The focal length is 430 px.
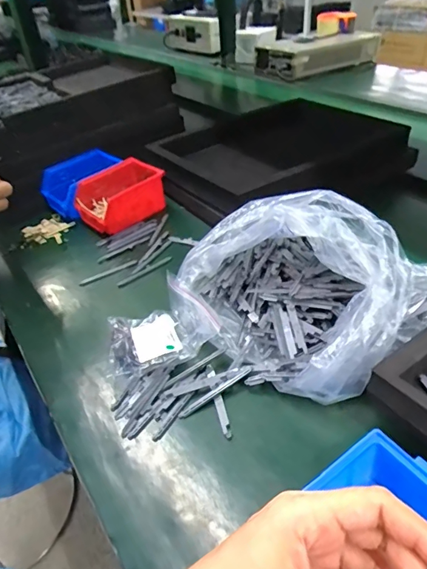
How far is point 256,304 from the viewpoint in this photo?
0.506 meters

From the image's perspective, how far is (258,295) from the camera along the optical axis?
0.508 m

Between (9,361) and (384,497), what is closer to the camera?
(384,497)

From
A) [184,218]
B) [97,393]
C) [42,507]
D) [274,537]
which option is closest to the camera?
[274,537]

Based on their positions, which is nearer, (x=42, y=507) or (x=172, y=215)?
(x=172, y=215)

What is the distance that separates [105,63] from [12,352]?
2.177 ft

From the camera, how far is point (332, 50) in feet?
4.744

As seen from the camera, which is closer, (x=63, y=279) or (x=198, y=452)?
(x=198, y=452)

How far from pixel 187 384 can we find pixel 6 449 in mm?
391

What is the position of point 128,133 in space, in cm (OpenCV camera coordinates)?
(-17.5, -31.1, 88.0)

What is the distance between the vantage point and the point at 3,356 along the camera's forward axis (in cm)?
76.1

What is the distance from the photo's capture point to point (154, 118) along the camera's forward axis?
0.913 m

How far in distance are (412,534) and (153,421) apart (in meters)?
0.301

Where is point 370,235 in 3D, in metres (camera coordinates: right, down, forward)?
(0.159, -0.050, 0.434)

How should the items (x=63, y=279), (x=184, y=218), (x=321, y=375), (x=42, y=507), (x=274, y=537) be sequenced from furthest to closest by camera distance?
1. (x=42, y=507)
2. (x=184, y=218)
3. (x=63, y=279)
4. (x=321, y=375)
5. (x=274, y=537)

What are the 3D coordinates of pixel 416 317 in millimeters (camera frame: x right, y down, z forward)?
(213, 35, 450)

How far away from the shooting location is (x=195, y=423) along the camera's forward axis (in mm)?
446

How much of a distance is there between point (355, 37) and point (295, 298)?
1.391 meters

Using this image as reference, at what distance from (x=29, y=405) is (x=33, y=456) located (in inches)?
3.33

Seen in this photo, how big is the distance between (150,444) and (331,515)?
265 millimetres

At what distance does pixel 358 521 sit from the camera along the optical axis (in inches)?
7.90

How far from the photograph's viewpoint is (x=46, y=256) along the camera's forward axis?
740 mm

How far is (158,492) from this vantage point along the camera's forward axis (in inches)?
15.48
